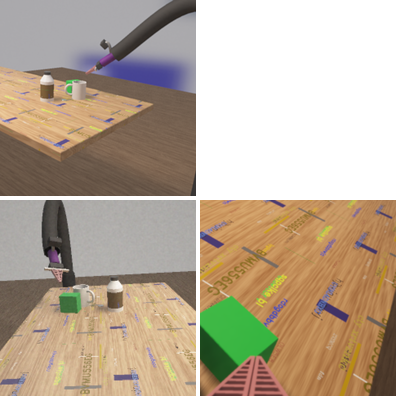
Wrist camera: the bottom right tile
Query: How much further along its pointing direction must the tool tip go to reach the level of the block? Roughly is fine. Tell me briefly.
Result: That'd be 2in.
Query: Sideways, where's the block compared to the fingertips? Roughly is fine. Tell me briefly.
Result: Just about 1in to the left.
